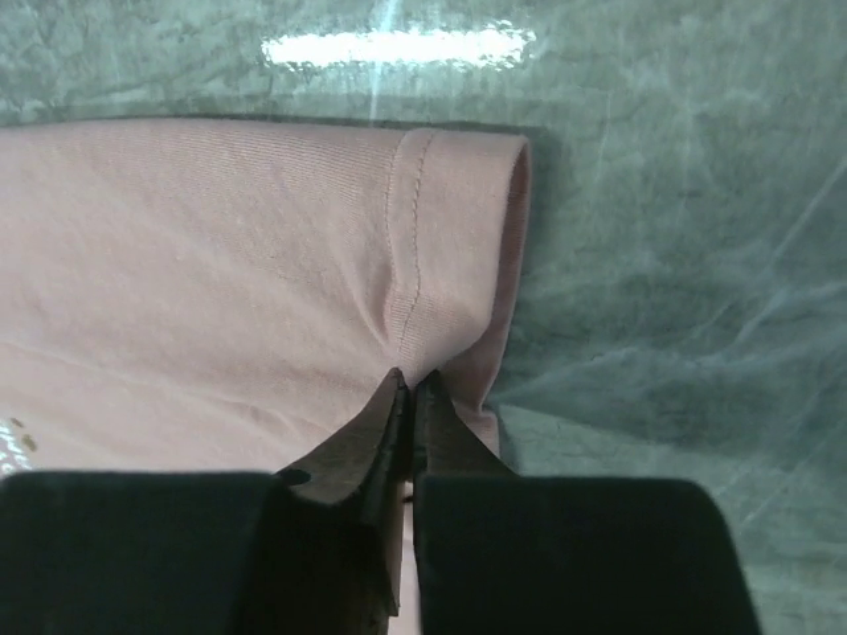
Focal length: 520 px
**Operator question: is the pink cloth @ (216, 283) on the right of the gripper?**
No.

**After going 0.6 inches forward, am I still short of the pink cloth?**
Yes.

